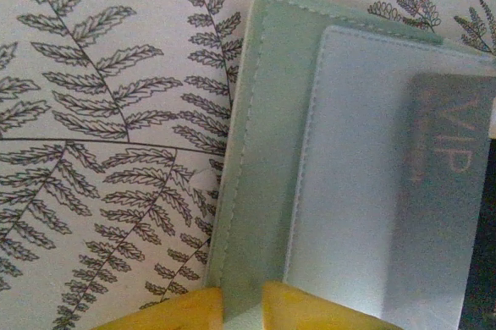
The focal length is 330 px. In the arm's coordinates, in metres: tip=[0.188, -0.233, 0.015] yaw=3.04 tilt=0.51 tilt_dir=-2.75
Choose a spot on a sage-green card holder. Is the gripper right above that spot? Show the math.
Sage-green card holder: at (322, 61)
Going straight down, the gripper lands at: (239, 298)
Offset right in the picture ~ 0.025 m
Offset up in the picture ~ 0.065 m
Picture right, in the arm's axes = (cos(yaw), sin(yaw)) = (cos(3.04), sin(3.04)) = (-0.995, 0.101)
Picture up, in the arm's axes = (-sin(yaw), cos(yaw)) = (-0.101, -0.995)
Move = offset right * picture right + offset up * picture up = 0.025 * (-0.995, 0.101) + 0.065 * (-0.101, -0.995) = (-0.031, -0.062) m
Goal = tip + move = (0.188, -0.233) + (-0.031, -0.062) = (0.157, -0.295) m
Length of the move = sqrt((-0.031)**2 + (-0.062)**2) = 0.069 m
Lined up (within 0.02 m)? 0.069 >= 0.02, so no
